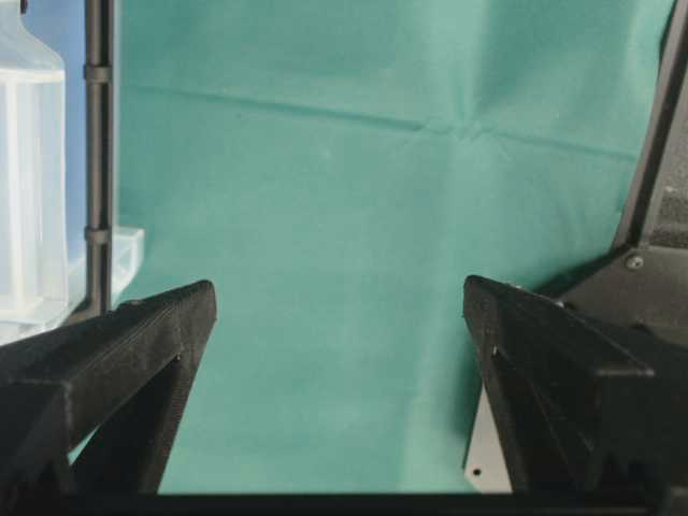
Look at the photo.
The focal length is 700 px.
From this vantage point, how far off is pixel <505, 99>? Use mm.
Its depth is about 346 mm.

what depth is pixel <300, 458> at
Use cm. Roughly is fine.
Around 42 cm.

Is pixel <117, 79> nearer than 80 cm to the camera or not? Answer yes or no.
Yes

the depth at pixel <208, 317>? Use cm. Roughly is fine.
I'd say 16 cm.

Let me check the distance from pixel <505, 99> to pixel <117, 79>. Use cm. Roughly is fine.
I'd say 19 cm.

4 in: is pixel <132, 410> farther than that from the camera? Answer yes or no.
Yes

